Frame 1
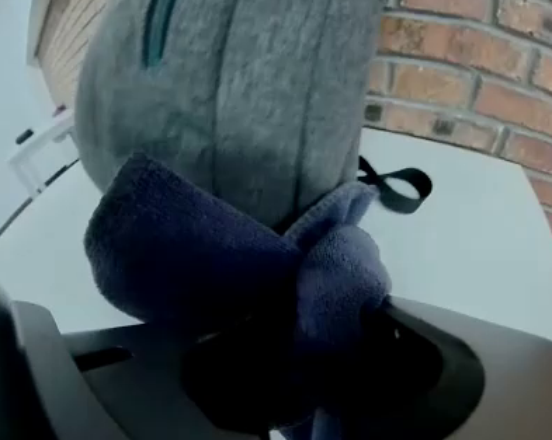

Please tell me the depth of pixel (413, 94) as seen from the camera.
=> Pixel (413, 94) is at a depth of 21.7 centimeters.
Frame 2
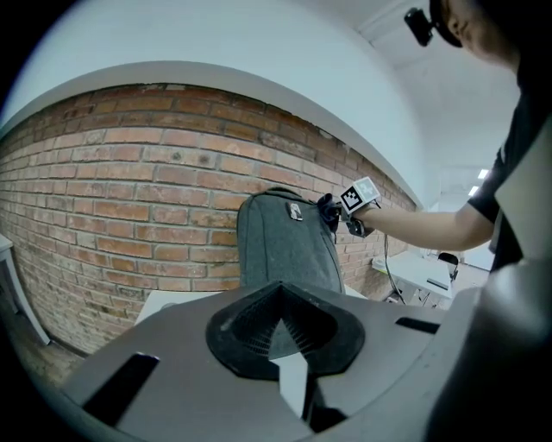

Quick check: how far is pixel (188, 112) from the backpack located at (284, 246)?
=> Taking depth into account, pixel (188, 112) and the backpack located at (284, 246) are 49.0 centimeters apart.
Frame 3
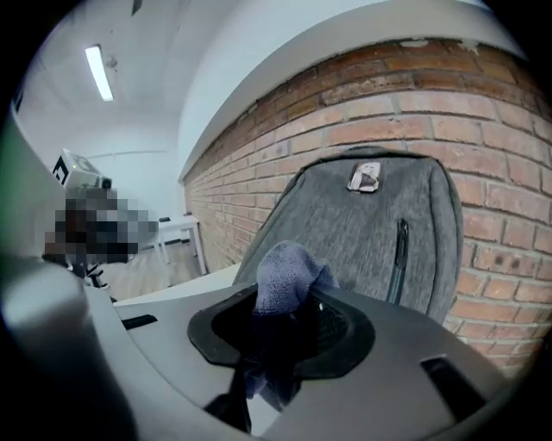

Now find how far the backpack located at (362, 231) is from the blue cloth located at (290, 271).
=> The direct distance between the blue cloth located at (290, 271) and the backpack located at (362, 231) works out to 9.3 centimeters.
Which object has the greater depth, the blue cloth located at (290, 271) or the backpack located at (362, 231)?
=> Of the blue cloth located at (290, 271) and the backpack located at (362, 231), the one sitting further away is the backpack.
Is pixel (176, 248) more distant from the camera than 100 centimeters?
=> yes
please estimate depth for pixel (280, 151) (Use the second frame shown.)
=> Measured from the camera, pixel (280, 151) is 43.4 centimeters away.
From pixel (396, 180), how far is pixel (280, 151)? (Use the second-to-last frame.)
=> As the crow flies, pixel (396, 180) to pixel (280, 151) is 91.3 centimeters.
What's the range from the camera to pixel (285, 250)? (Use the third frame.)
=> Pixel (285, 250) appears at a camera distance of 9.5 centimeters.
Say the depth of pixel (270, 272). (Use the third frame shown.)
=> The camera is separated from pixel (270, 272) by 8.4 centimeters.
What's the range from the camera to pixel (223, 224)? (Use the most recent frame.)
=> Looking through the camera, pixel (223, 224) is about 84.7 centimeters away.
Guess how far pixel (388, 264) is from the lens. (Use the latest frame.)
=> The range from the camera to pixel (388, 264) is 8.9 centimeters.
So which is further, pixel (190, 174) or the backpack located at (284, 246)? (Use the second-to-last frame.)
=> Of pixel (190, 174) and the backpack located at (284, 246), the one with the larger depth is pixel (190, 174).
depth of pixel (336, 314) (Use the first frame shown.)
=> From the lens, pixel (336, 314) is about 8.5 centimeters away.
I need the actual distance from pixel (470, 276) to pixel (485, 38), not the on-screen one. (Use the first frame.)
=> The actual distance between pixel (470, 276) and pixel (485, 38) is close to 27.5 centimeters.
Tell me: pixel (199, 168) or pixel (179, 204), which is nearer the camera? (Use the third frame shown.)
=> Of pixel (199, 168) and pixel (179, 204), the shallower in depth is pixel (199, 168).
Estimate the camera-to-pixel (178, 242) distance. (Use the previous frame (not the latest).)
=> The camera sees pixel (178, 242) at a depth of 33.7 centimeters.
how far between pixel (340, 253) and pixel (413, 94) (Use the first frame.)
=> Pixel (413, 94) lies at a distance from pixel (340, 253) of about 27.1 centimeters.
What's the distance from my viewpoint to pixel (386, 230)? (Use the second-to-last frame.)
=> Pixel (386, 230) lies at roughly 28.2 centimeters from the camera.
